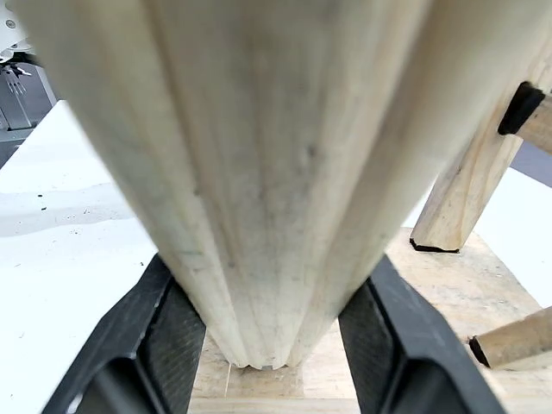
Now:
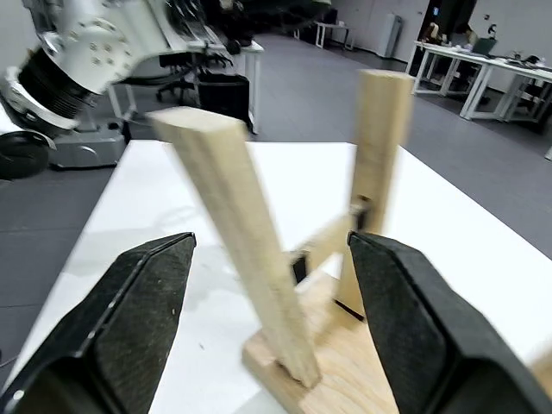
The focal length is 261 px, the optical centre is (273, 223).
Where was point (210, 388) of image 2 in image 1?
hidden
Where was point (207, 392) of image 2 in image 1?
hidden
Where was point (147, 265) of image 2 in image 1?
on the gripper
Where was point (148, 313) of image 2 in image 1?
on the gripper
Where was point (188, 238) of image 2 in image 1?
on the gripper
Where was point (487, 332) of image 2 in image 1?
on the gripper
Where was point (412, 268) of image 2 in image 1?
on the gripper
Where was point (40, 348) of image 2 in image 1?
on the gripper
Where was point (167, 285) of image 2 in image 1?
on the gripper
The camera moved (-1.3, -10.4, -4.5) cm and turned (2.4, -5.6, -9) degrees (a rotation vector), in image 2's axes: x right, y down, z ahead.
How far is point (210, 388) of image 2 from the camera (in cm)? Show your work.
Same point in image 1: hidden, so can't triangulate
Depth ~ 23.5 cm
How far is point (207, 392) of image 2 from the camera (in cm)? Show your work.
Same point in image 1: hidden, so can't triangulate
Depth ~ 23.3 cm
